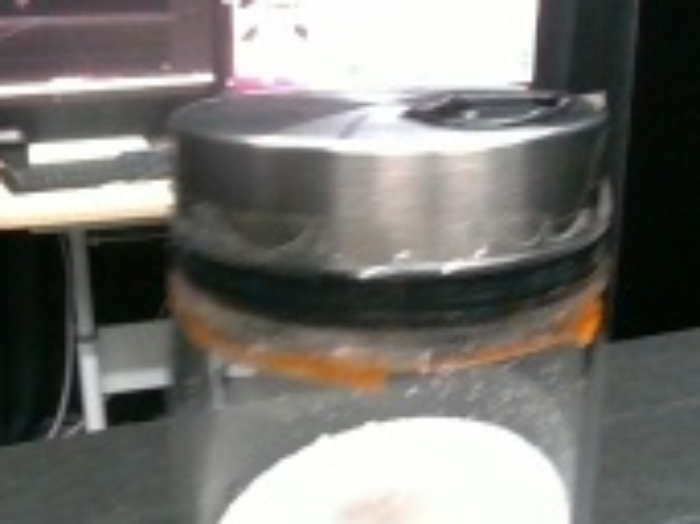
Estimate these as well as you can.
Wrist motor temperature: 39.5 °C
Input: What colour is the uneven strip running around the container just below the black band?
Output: The strip is orange.
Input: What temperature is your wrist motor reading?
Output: My wrist motor is reading 39.5 °C.
Input: i need the depth for the jar at <386, 452>
[cm] A rough figure will do. Don't use digits.
Output: Eleven centimetres.
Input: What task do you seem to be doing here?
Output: Approaching or inspecting a container
Input: Depth reading at the spot at <419, 235>, in cm? A rough figure will do. Don't use digits.
Output: Ten centimetres.
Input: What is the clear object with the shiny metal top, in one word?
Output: Jar
